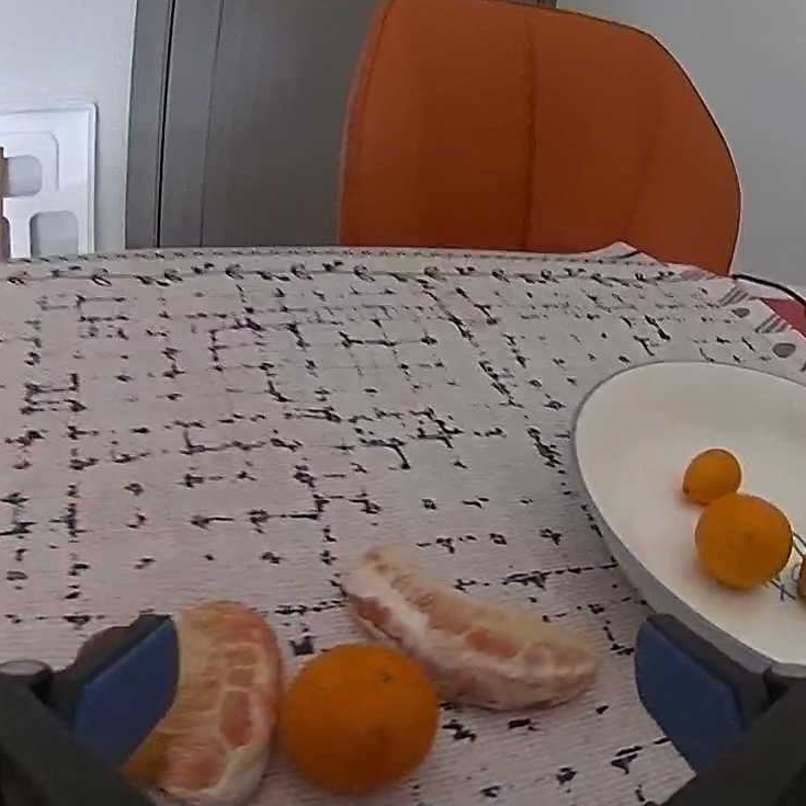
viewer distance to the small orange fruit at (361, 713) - 0.200 meters.
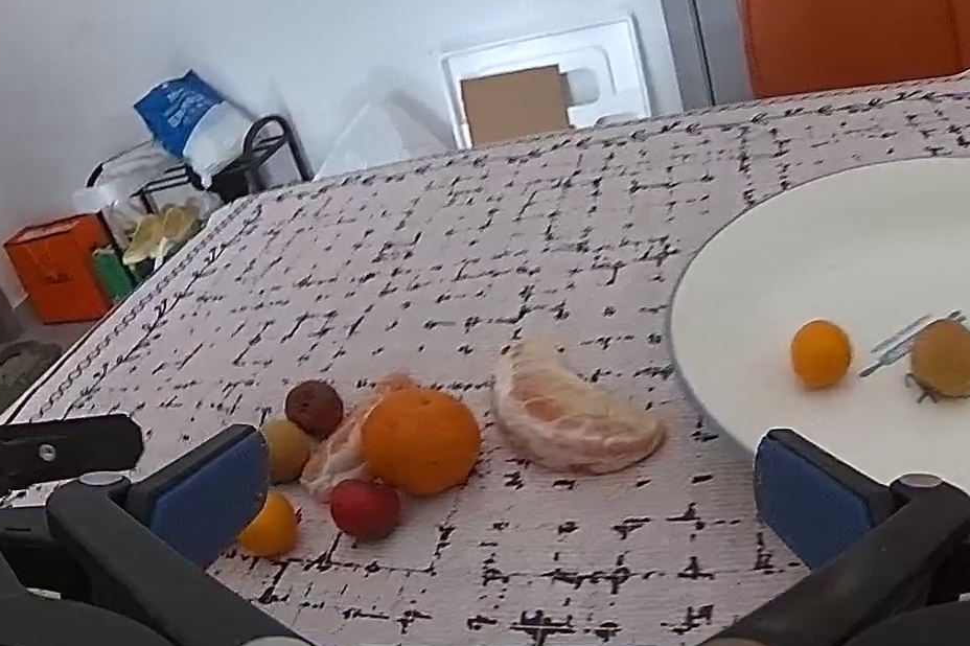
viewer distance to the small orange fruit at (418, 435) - 0.269 meters.
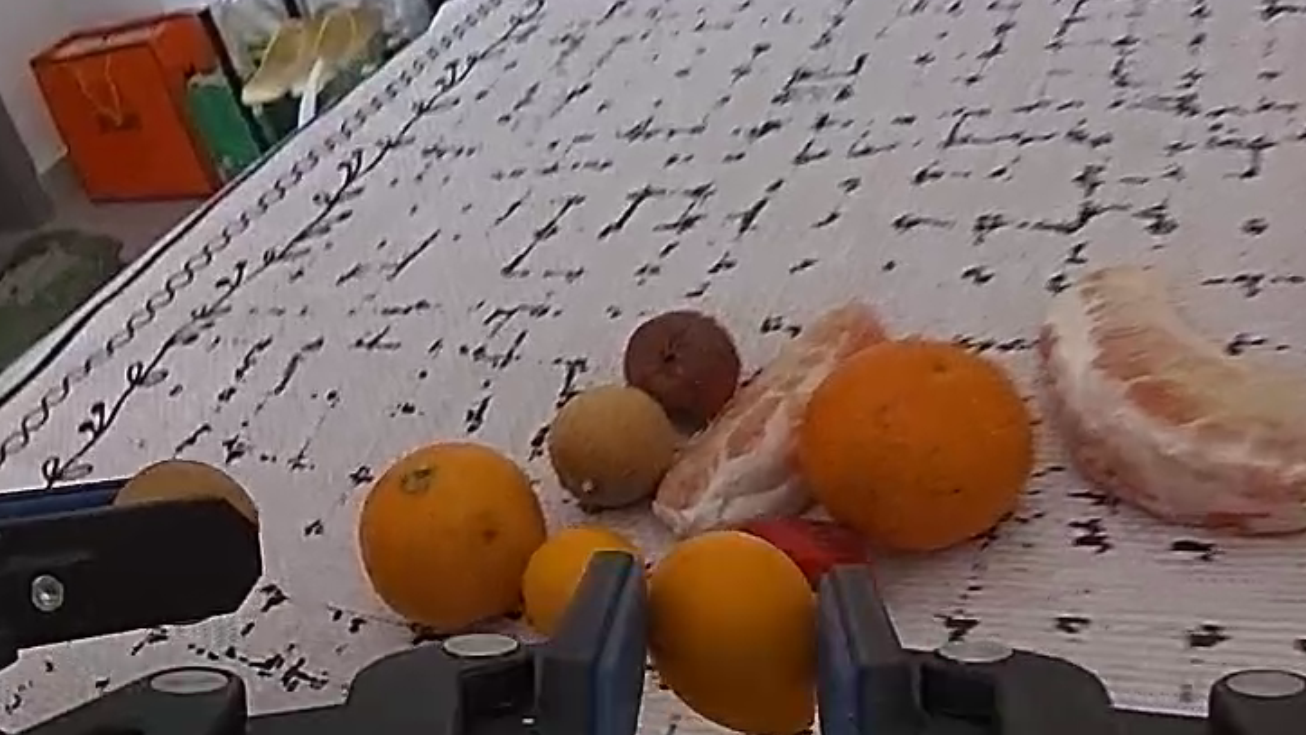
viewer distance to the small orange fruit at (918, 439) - 0.236 meters.
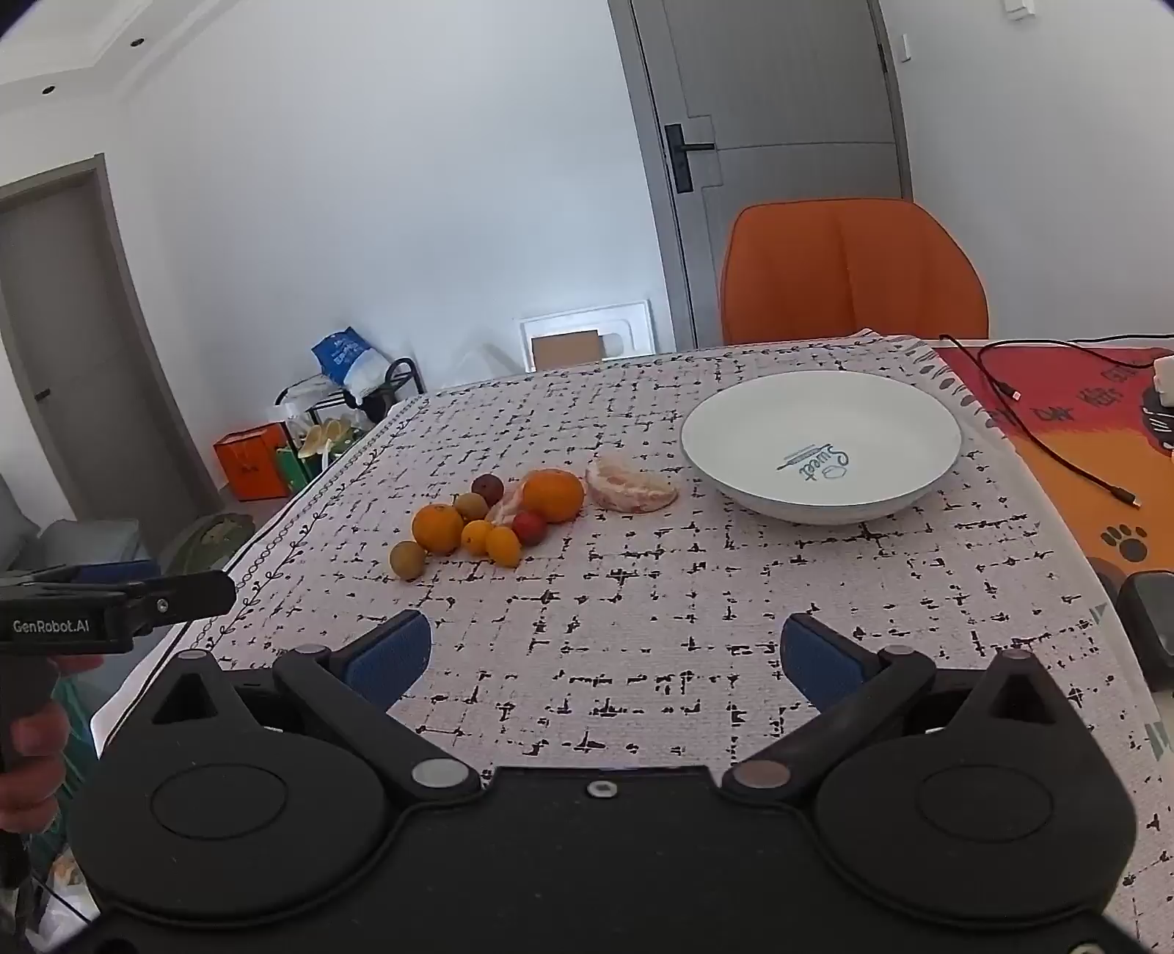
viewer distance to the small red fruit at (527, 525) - 0.372 meters.
